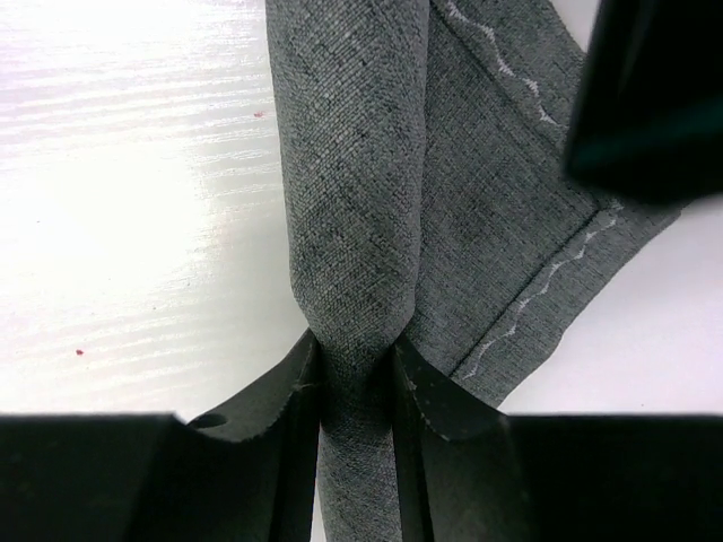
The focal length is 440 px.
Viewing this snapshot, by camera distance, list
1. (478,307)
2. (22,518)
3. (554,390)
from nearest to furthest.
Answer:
(22,518) < (478,307) < (554,390)

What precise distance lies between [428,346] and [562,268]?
59 millimetres

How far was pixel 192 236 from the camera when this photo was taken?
13.7 cm

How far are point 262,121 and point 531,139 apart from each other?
0.088m

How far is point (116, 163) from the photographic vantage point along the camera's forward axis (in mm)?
126

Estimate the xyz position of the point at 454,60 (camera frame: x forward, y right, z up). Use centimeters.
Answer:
(13.6, 3.0, 6.3)

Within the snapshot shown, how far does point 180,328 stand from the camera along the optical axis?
146mm

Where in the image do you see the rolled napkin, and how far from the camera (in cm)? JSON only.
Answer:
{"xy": [351, 169], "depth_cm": 11.1}

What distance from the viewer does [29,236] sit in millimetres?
128

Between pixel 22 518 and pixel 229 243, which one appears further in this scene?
pixel 229 243

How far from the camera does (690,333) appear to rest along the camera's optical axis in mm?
200

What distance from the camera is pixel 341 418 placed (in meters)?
0.136

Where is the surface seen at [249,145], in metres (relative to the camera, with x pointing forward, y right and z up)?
(0.131, -0.032, 0.036)

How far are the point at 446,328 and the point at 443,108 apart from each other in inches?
3.05

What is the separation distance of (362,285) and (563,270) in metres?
0.091

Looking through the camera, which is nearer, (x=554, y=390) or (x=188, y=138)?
(x=188, y=138)

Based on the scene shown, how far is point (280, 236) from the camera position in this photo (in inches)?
5.62

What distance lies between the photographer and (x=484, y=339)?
17.0 cm
